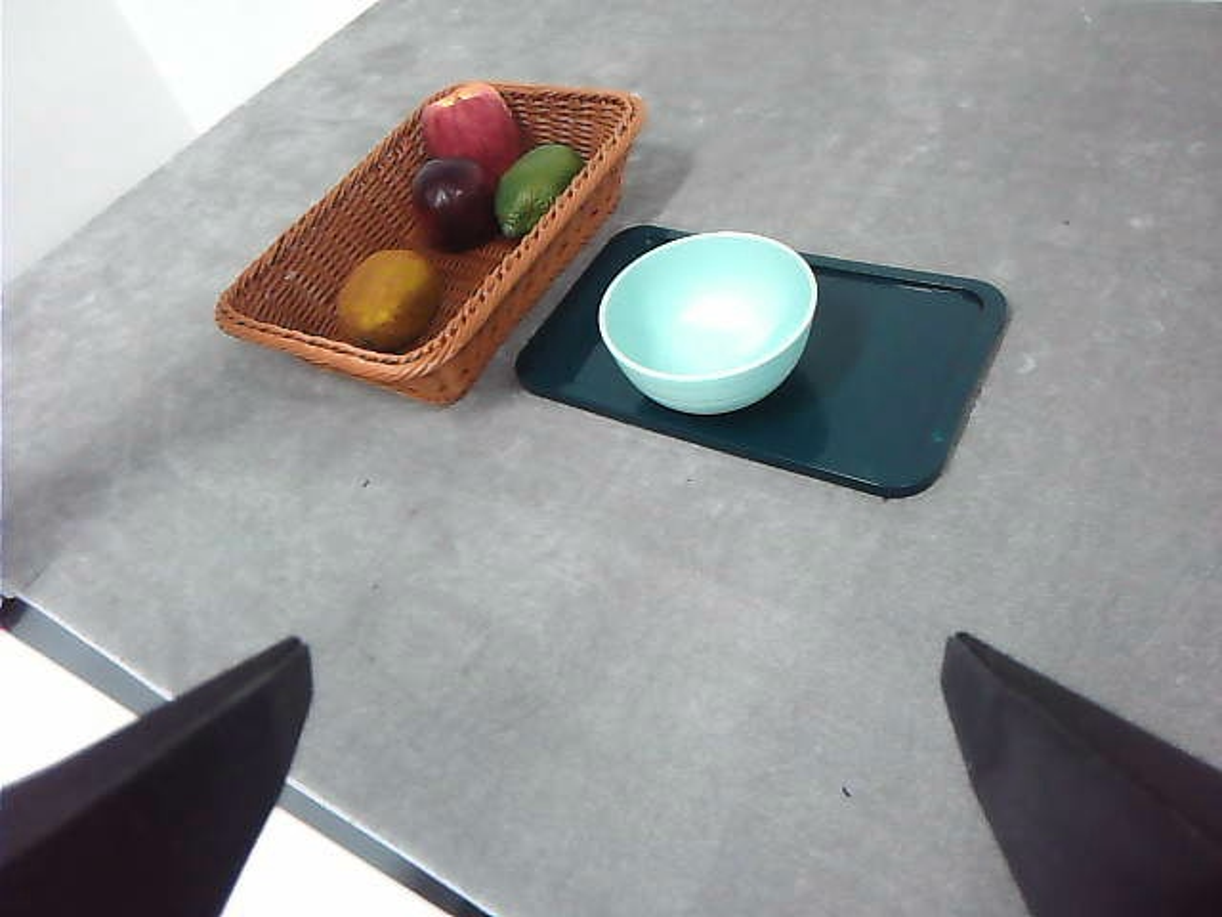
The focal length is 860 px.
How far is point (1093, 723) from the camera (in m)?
0.09
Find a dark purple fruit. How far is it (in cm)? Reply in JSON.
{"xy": [457, 193], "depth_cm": 58.9}
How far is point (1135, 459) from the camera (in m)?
0.42
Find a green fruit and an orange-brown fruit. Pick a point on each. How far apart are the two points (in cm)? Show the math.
Green fruit: pixel (535, 186), depth: about 58.0 cm
Orange-brown fruit: pixel (390, 295), depth: about 54.0 cm
Gap across the image: about 11.8 cm
Depth gap = 58.0 - 54.0 = 4.0 cm
Straight-line distance = sqrt(gap across the image^2 + depth gap^2) = sqrt(11.8^2 + 4.0^2) = 12.5 cm
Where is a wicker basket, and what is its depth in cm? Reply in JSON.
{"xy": [306, 306], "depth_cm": 60.1}
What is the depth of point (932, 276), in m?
0.52
